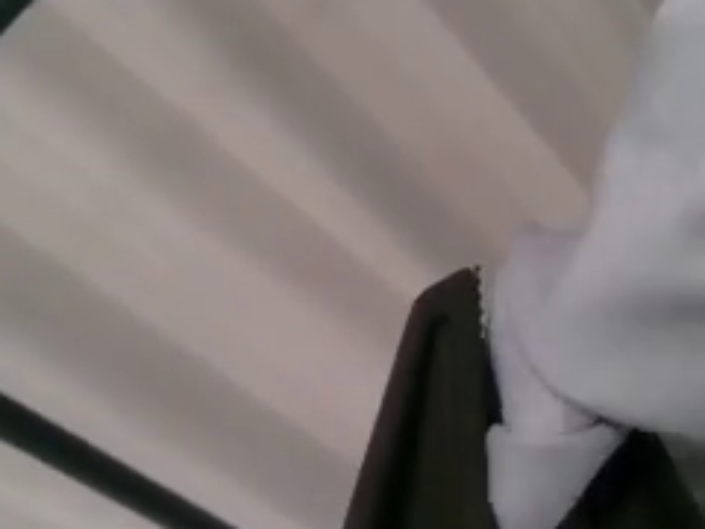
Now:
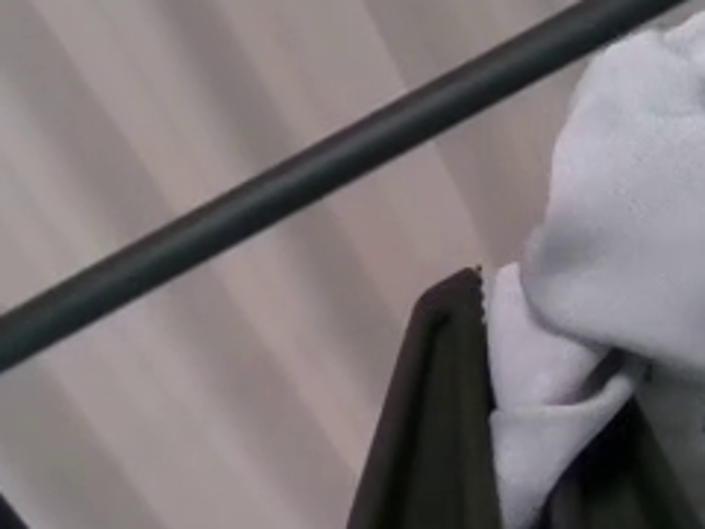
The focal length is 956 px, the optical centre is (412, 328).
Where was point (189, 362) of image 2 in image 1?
[97, 143]
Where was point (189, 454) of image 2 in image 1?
[129, 236]
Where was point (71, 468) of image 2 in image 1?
[15, 282]
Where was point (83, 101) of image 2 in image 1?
out of view
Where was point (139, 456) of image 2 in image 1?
[79, 252]
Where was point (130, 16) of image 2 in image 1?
out of view
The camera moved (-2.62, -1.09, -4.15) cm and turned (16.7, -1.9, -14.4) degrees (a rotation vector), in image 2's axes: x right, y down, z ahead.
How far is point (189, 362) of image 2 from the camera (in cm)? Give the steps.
Same point in image 1: (97, 143)
Lens distortion: small
With the camera's turn undone = (97, 143) rotated by (-16.7, 1.9, 14.4) degrees = (158, 356)
Disparity in x = 158 − 189 = -31 px
Pixels from centre = 158 − 412 = -254 px
Depth = (focal length × move right − pixels from centre × move ahead) ÷ disparity = (956 × (-2.62) − (-254) × (-4.15)) ÷ (-31) = (-2504.72 − 1054.1) ÷ (-31) = -3558.82 ÷ (-31) = 114.8 cm
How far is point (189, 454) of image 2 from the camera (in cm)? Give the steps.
Same point in image 1: (129, 236)
Lens distortion: small
With the camera's turn undone = (129, 236) rotated by (-16.7, 1.9, 14.4) degrees = (159, 450)
Disparity in x = 159 − 189 = -30 px
Pixels from centre = 159 − 412 = -253 px
Depth = (focal length × move right − pixels from centre × move ahead) ÷ disparity = (956 × (-2.62) − (-253) × (-4.15)) ÷ (-30) = (-2504.72 − 1049.95) ÷ (-30) = -3554.67 ÷ (-30) = 118.5 cm
